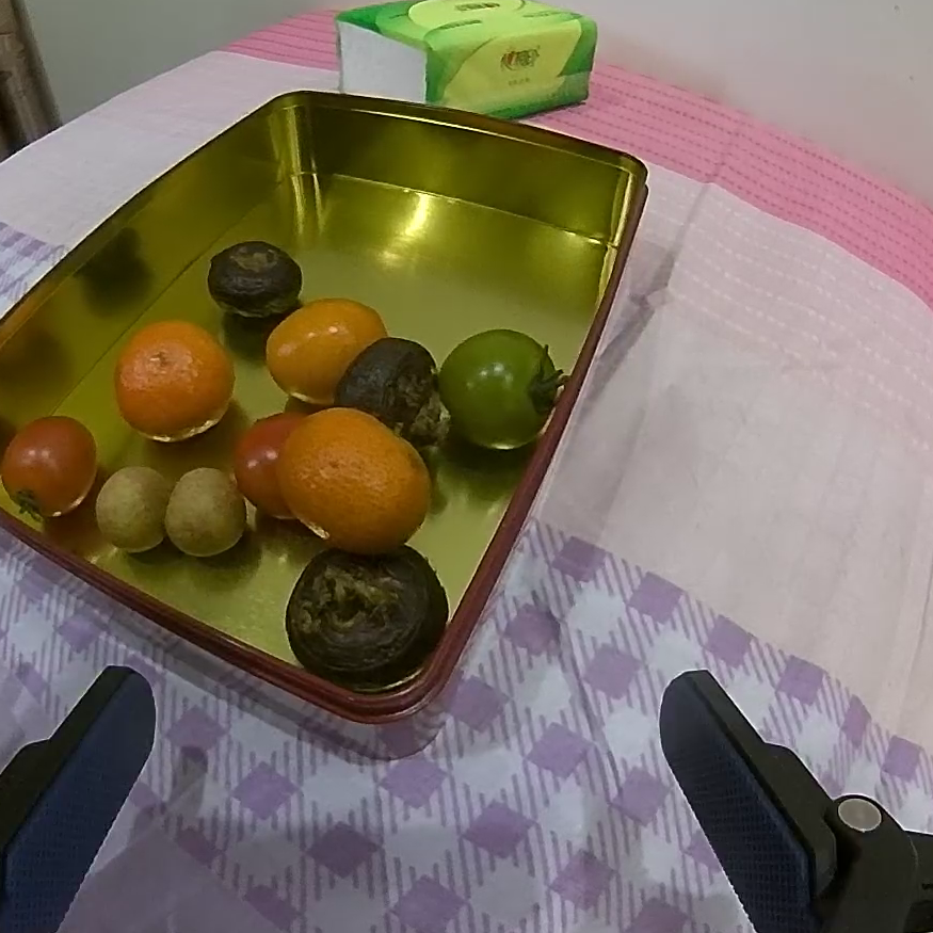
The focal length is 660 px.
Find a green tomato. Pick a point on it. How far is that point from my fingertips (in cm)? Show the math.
Where the fingertips would meet: at (410, 670), depth ≈ 12.9 cm
Green tomato: at (499, 385), depth ≈ 18.8 cm
Ahead = object depth - fingertip depth = 18.8 - 12.9 = 5.9 cm
Right of the fingertips ≈ 2.6 cm
Down from the fingertips ≈ -6.6 cm
Straight-line distance = √(ahead² + right² + down²) = √(5.9² + 2.6² + (-6.6)²) = 9.2 cm
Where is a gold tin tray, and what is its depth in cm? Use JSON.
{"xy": [452, 221], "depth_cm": 28.0}
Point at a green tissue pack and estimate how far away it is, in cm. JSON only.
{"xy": [482, 52], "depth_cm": 30.0}
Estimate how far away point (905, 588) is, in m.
0.178
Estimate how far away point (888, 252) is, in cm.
28.7
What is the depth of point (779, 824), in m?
0.066
